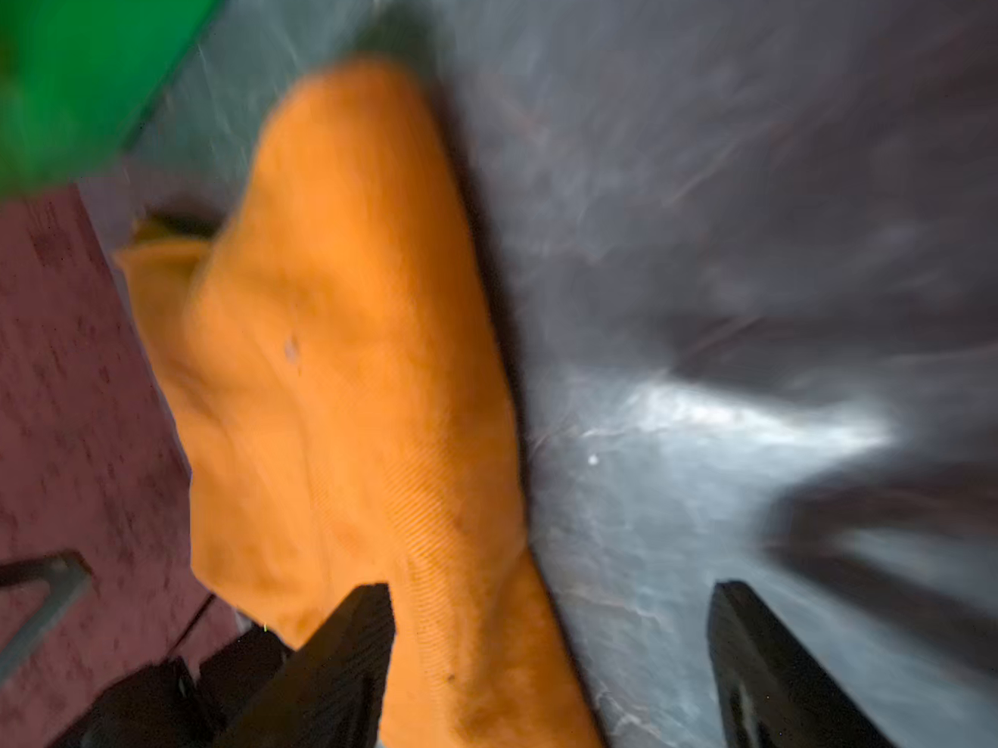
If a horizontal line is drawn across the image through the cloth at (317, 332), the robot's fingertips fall below it.
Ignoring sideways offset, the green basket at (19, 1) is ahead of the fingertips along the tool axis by 9.6 centimeters.
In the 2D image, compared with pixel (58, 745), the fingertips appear higher.
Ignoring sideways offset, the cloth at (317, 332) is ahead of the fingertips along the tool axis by 6.5 centimeters.
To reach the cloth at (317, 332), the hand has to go left.
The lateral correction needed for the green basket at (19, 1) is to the left.
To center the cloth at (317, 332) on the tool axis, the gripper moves 6.5 centimeters left and 2.3 centimeters up.
